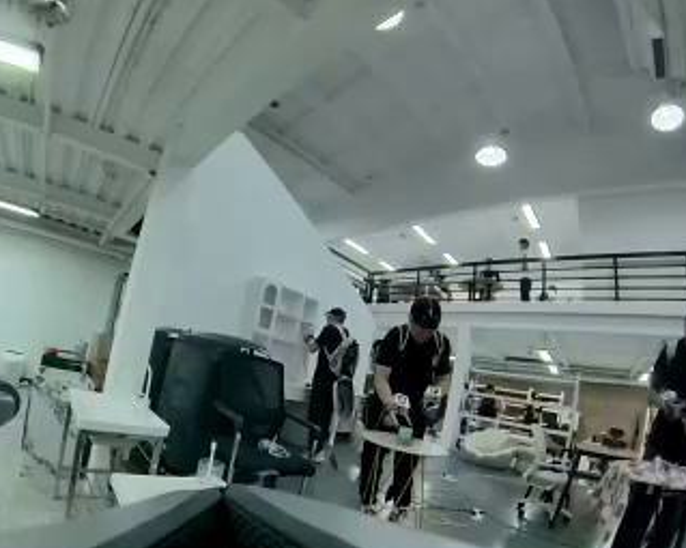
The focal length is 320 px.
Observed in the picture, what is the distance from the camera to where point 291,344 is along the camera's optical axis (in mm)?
4011

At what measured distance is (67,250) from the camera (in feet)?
12.46

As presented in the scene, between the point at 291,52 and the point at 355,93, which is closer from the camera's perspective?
the point at 291,52

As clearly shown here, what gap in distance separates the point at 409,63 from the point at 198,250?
14.888 feet

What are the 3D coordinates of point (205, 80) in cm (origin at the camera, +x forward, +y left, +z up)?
(195.0, 82.5, 134.6)

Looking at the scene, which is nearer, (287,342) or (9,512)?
(9,512)

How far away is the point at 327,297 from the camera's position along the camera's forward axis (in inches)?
184.24

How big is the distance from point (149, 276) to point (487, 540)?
10.620ft

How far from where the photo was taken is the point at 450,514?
7.876 ft

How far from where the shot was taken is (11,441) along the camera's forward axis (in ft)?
5.14

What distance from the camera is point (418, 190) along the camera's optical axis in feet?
24.50

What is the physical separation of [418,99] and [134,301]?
5.76 metres

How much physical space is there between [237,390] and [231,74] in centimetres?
196.5

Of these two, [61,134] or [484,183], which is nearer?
[61,134]

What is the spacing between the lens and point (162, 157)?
8.174 ft

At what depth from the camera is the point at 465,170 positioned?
267.46 inches

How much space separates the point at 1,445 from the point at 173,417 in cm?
173.2

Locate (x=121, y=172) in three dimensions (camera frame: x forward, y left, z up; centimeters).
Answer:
(297.5, 230.7, 121.3)

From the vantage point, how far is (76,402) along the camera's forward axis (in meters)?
1.29

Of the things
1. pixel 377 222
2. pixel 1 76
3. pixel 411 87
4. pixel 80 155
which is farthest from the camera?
pixel 377 222

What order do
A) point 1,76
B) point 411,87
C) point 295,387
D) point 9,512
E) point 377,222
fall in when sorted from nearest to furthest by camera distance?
point 9,512
point 1,76
point 295,387
point 411,87
point 377,222

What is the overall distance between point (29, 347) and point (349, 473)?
4723 mm

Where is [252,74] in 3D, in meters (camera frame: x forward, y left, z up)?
(1.660, 0.423, 1.120)
